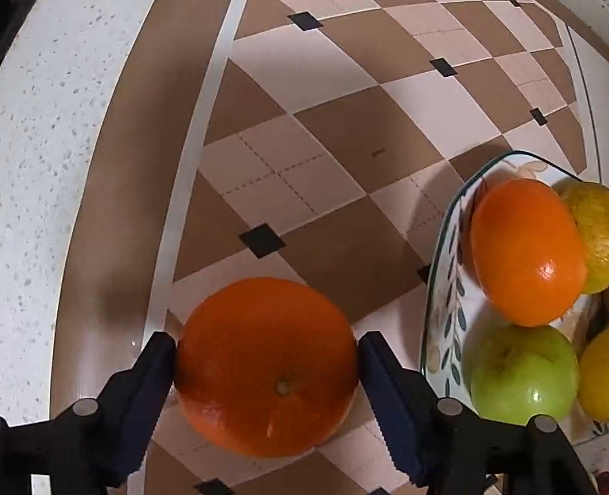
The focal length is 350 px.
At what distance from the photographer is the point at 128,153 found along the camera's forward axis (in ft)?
0.45

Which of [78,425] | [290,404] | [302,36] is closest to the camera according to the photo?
[78,425]

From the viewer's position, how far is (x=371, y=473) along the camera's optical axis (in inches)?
5.86

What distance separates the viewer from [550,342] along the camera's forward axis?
11.7 cm

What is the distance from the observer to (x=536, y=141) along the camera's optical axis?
187 millimetres

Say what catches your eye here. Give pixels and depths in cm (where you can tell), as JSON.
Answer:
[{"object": "glass plate", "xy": [439, 313]}, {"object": "loose orange", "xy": [266, 368], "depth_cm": 9.3}, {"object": "checkered mat", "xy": [319, 95], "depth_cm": 15.7}, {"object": "table", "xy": [32, 130], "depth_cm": 12.6}]

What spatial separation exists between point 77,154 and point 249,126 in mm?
81

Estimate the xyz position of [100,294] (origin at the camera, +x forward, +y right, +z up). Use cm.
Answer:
(13.0, -8.6, -2.0)

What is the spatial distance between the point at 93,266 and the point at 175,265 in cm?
3.7

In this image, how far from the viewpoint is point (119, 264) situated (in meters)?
0.13

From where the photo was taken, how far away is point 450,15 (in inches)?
7.18

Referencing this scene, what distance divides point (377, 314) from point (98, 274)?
12.4 cm

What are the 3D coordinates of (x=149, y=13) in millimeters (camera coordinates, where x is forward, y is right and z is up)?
(142, -78, 124)

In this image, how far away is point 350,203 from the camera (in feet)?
0.51

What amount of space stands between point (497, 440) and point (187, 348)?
0.09 m

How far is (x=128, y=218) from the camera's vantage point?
5.30 inches

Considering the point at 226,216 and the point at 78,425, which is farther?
the point at 226,216

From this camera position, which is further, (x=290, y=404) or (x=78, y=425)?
(x=290, y=404)
